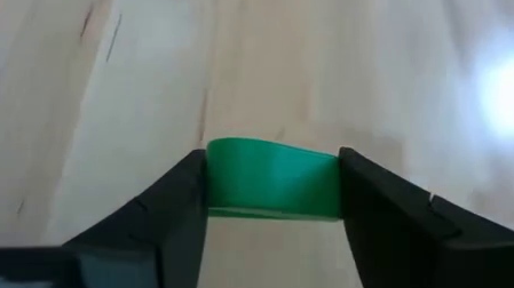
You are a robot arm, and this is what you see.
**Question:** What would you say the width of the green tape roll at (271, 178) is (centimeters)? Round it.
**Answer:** 2 centimeters

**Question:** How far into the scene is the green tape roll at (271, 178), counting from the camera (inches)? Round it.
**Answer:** 4 inches

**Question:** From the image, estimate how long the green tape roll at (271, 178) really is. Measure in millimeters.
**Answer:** 34 millimeters

